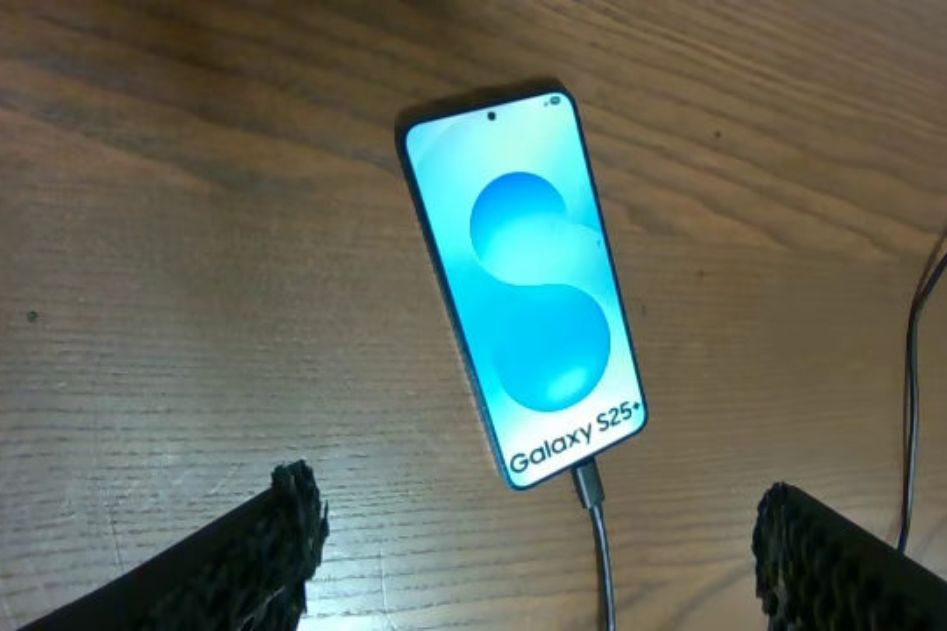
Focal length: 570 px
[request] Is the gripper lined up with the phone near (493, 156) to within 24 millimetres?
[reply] No.
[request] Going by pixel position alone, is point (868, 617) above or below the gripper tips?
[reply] Below.
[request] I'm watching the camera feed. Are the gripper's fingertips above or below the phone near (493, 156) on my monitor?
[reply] Below.
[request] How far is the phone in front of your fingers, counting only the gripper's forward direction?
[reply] About 153 millimetres.
